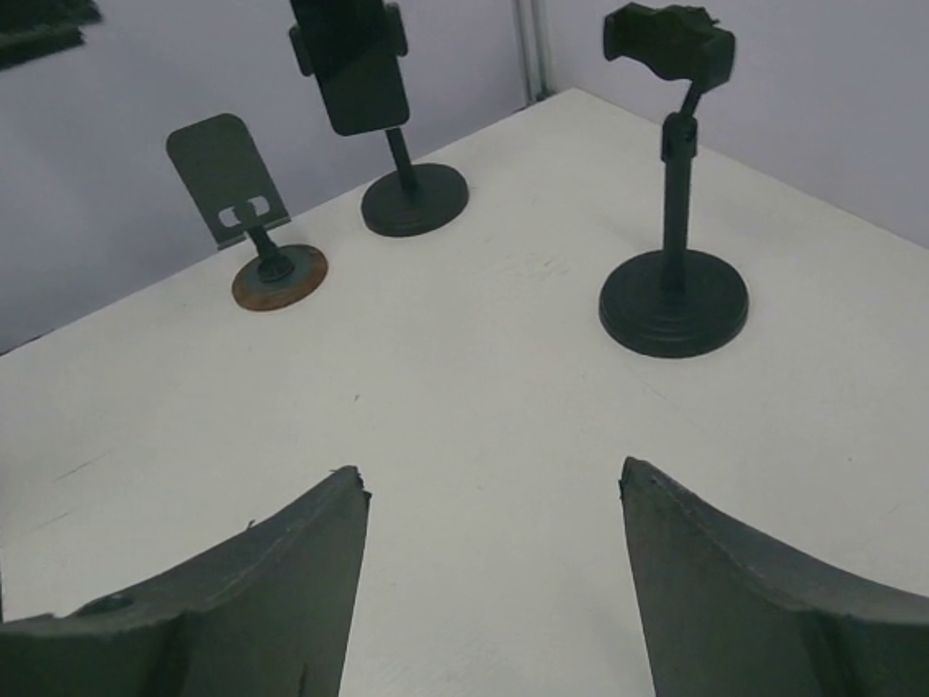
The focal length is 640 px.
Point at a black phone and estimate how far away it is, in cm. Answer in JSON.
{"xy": [354, 41], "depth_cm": 49.8}
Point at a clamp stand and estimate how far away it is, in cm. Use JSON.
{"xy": [674, 303], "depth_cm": 48.0}
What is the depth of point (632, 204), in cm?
60.2
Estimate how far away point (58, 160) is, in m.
0.610
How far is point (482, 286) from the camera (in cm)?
55.7
